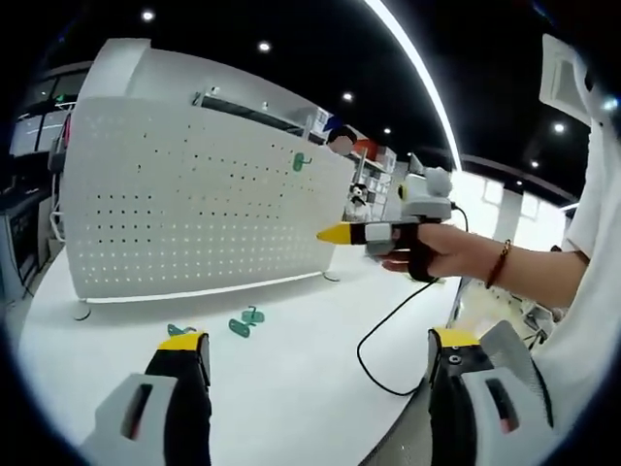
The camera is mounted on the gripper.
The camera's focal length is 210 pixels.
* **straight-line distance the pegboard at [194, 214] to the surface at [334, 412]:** 39 cm.
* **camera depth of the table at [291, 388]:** 23 cm.
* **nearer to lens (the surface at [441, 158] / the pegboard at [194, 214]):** The pegboard at [194, 214].
